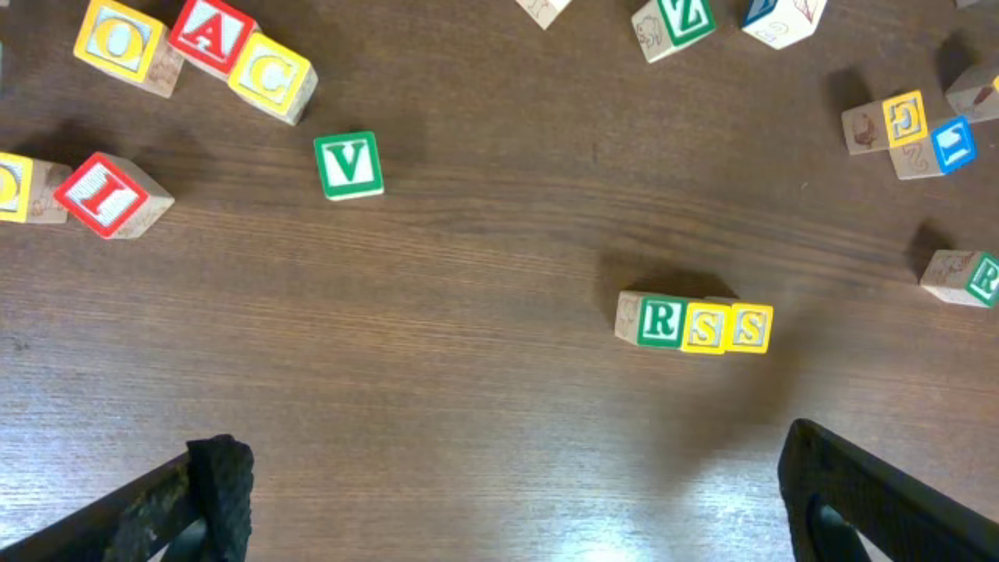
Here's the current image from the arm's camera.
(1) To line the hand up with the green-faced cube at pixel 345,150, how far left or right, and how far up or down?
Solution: I'd say 0.078 metres to the left and 0.019 metres up.
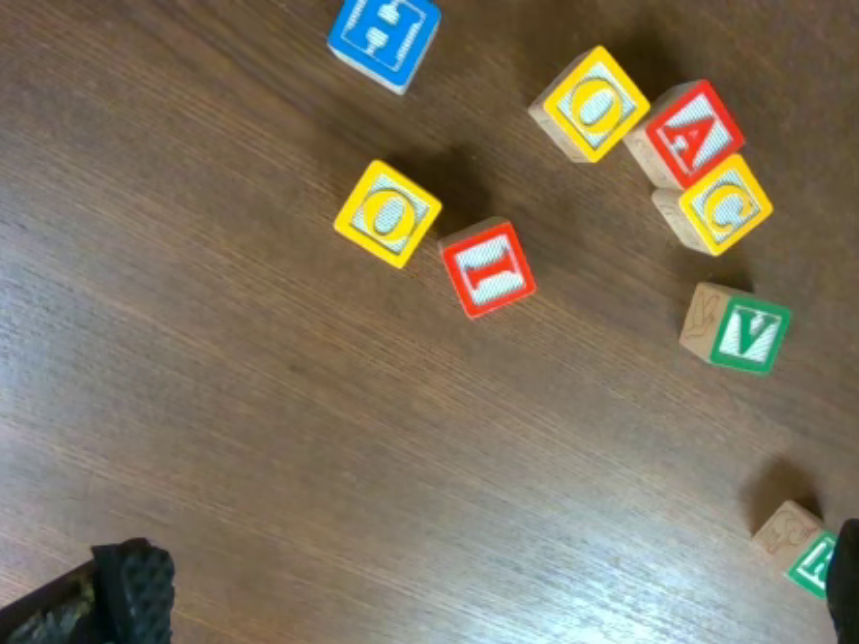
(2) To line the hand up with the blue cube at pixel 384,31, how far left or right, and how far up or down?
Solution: I'd say 0.033 metres to the left and 0.076 metres up.
